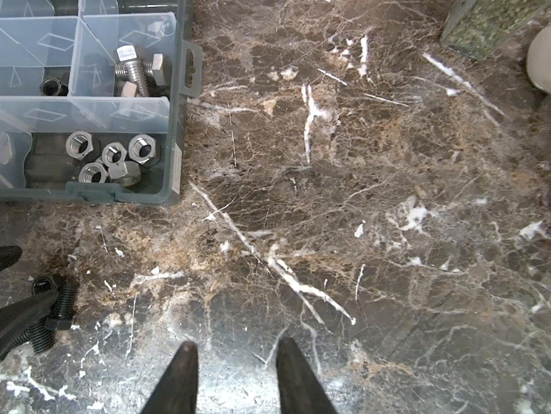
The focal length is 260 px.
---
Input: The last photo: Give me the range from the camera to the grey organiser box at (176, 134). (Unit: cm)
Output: Estimated at 18.8 cm.
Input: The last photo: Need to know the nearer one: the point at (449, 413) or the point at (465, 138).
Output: It looks like the point at (449, 413) is nearer.
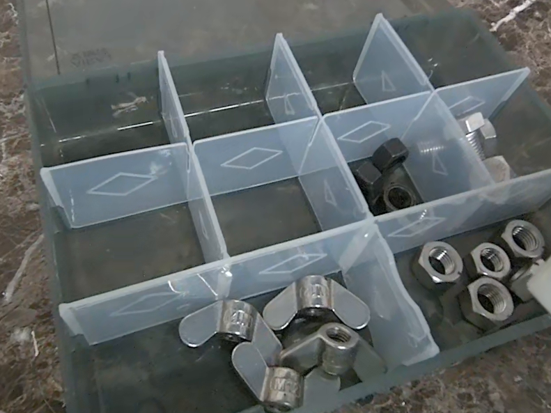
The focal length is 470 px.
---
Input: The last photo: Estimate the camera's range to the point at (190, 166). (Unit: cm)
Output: 23.9 cm.
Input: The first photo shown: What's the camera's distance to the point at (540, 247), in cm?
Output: Around 24.3 cm.
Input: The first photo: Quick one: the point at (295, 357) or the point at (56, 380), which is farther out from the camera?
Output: The point at (56, 380) sits farther back.
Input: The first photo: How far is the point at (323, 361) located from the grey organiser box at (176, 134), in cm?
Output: Straight line: 19.8 cm.
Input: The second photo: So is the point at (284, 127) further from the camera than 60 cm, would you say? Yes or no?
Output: No
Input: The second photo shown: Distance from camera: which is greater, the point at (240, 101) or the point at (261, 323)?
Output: The point at (240, 101), by depth.
